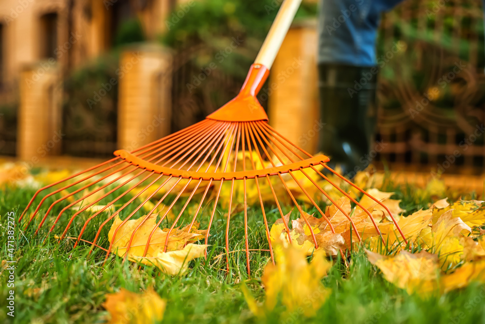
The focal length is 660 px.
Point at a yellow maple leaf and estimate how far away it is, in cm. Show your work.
Location: (157, 244)
Endpoints: (107, 234), (203, 252)
Size in the image = sqrt((203 - 107)^2 + (252 - 234)^2) = 98 px
Physical size: about 10.4 cm
Depth = focal length * physical size / size in the image = 660 * 10.4 / 98 = 70.0 cm
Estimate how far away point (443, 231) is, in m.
0.705
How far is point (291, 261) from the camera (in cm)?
58.1
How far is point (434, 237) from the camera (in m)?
0.705
